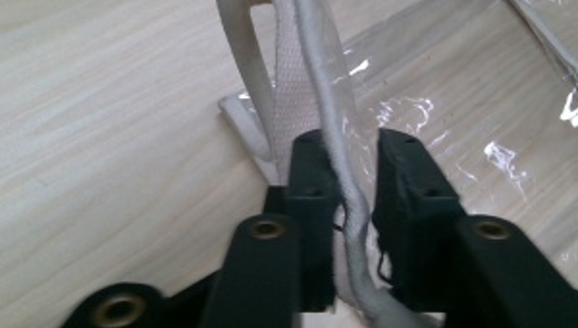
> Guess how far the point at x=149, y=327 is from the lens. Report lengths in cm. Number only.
6.0
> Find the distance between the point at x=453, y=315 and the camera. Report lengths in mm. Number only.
75
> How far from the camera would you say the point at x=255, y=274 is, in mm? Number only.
63
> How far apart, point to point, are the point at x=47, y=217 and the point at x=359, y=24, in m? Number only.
0.222
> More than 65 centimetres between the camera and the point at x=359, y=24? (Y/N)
N
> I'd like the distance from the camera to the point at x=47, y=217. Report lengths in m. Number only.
0.228
